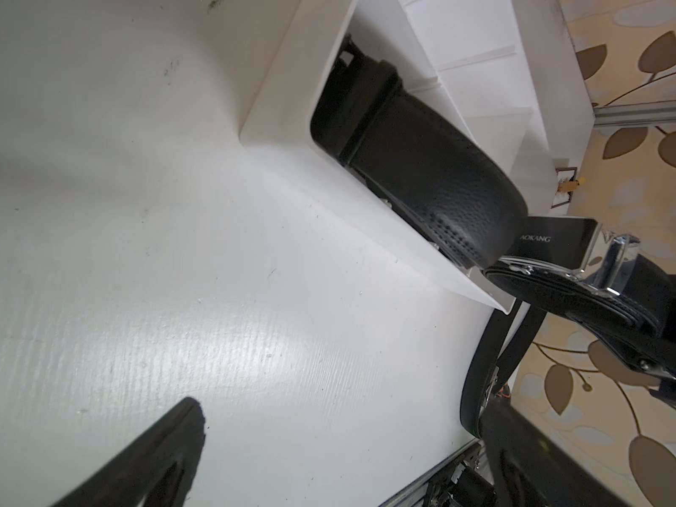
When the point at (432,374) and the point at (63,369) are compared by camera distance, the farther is the point at (432,374).
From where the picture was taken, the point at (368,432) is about 332 mm away.
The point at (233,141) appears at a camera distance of 170 mm.
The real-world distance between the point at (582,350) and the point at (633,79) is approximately 549 mm.
